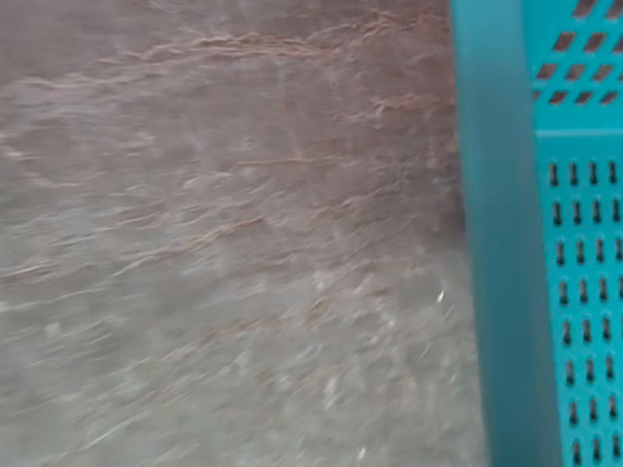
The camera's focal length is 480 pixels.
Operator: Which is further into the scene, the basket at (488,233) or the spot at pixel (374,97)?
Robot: spot at pixel (374,97)
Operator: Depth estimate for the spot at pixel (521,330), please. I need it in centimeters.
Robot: 7.6
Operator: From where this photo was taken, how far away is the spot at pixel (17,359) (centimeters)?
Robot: 18.5
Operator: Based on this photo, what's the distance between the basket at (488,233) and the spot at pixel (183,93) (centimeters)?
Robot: 14.4
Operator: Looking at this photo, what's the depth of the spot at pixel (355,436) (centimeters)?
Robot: 17.6
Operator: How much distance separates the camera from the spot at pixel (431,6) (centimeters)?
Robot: 19.3
